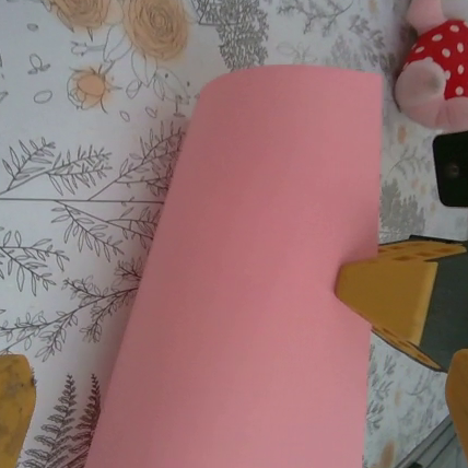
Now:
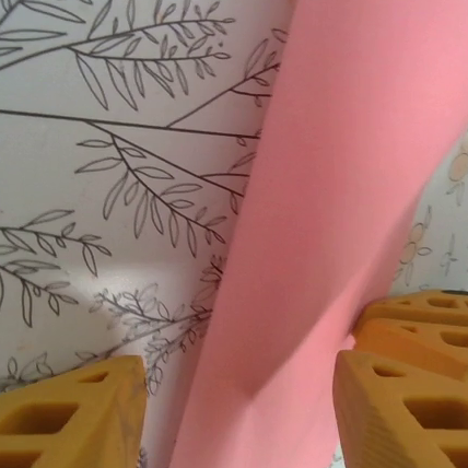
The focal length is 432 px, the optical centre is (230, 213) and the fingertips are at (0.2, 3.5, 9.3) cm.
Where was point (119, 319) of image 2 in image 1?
[76, 294]
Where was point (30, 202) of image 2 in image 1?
[33, 236]
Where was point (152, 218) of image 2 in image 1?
[86, 242]
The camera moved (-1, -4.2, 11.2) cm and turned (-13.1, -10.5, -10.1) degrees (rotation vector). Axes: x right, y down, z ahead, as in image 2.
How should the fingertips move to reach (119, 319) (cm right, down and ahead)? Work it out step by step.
Match in image 1: (76, 294)
Lens distortion: small
Corrected for the turn = (76, 294) rotated by (13.1, 10.5, 10.1) degrees = (159, 173)
Disparity in y = 173 − 319 = -146 px
Pixels from centre = 173 − 213 = -40 px
Depth = (focal length × move down − pixels from centre × move ahead) ÷ disparity = (432 × (-4.2) − (-40) × 11.2) ÷ (-146) = (-1814.4 − (-448)) ÷ (-146) = -1366.4 ÷ (-146) = 9.4 cm
Right of the camera = (x − centre x) × depth ÷ focal length = (119 − 230) × 9.4 ÷ 432 = -2.4 cm
Down from the camera = (y − centre y) × depth ÷ focal length = (319 − 213) × 9.4 ÷ 432 = 2.3 cm
Offset = (right, down, depth) − fingertips = (-2.4, 2.3, 9.4) − (0.2, 3.5, 9.3) = (-2.6, -1.2, 0.1) cm
Between the fingers? maybe
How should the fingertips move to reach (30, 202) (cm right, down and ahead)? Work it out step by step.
Match in image 1: (33, 236)
Lens distortion: small
Corrected for the turn = (33, 236) rotated by (13.1, 10.5, 10.1) degrees = (127, 111)
Disparity in x = 127 − 30 = 97 px
Pixels from centre = 127 − 230 = -103 px
Depth = (focal length × move right − pixels from centre × move ahead) ÷ disparity = (432 × (-1) − (-103) × 11.2) ÷ 97 = (-432 − (-1153.6)) ÷ 97 = 721.6 ÷ 97 = 7.4 cm
Right of the camera = (x − centre x) × depth ÷ focal length = (30 − 230) × 7.4 ÷ 432 = -3.4 cm
Down from the camera = (y − centre y) × depth ÷ focal length = (202 − 213) × 7.4 ÷ 432 = -0.2 cm
Offset = (right, down, depth) − fingertips = (-3.4, -0.2, 7.4) − (0.2, 3.5, 9.3) = (-3.6, -3.7, -1.9) cm
Between the fingers? no
